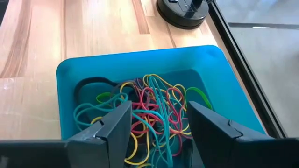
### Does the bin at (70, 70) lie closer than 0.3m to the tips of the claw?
yes

